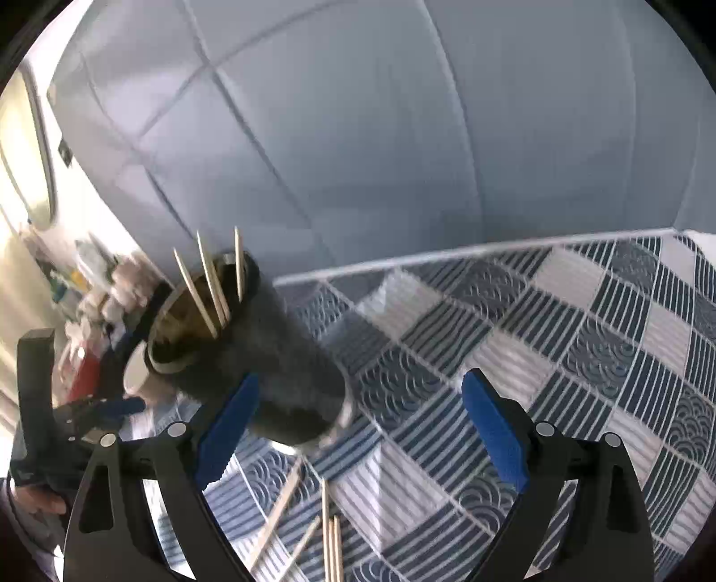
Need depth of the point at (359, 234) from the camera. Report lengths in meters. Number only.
0.327
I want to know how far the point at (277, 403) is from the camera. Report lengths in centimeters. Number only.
17.3
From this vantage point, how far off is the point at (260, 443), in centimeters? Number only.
25.2
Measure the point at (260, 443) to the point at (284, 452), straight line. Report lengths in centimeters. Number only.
3.5
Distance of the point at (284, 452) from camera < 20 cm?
no
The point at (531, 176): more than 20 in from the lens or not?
no
